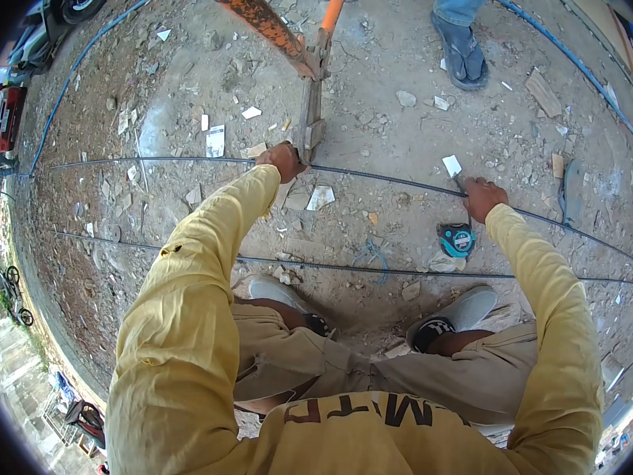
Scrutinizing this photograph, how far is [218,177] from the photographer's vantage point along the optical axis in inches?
24.01

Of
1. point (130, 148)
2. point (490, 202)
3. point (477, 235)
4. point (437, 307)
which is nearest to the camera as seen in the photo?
point (490, 202)

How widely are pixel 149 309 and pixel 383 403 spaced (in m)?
0.242

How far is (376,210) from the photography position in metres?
0.552

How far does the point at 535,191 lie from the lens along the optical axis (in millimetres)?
451

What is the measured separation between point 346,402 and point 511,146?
65.7cm

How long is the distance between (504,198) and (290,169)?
1.425ft

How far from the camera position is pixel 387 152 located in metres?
0.516

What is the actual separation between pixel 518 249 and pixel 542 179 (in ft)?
1.296

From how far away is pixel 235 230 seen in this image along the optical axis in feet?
0.930

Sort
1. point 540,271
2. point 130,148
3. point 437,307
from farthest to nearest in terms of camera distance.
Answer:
1. point 130,148
2. point 437,307
3. point 540,271

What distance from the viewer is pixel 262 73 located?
53.5cm

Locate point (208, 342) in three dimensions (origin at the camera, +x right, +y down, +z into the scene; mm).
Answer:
(-81, 78, 156)

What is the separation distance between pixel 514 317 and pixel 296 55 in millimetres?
839

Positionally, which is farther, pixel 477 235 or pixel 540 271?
pixel 477 235

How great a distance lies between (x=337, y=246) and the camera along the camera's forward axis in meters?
0.582

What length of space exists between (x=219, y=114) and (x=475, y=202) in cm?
67.0

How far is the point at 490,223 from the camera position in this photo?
354 mm

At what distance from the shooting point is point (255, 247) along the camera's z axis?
0.636m

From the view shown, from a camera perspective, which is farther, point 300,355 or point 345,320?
point 345,320

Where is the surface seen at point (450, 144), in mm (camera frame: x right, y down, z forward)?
(314, -218, 479)

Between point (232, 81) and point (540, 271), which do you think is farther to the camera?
point (232, 81)

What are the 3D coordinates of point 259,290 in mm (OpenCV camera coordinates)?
(-146, 134, 599)
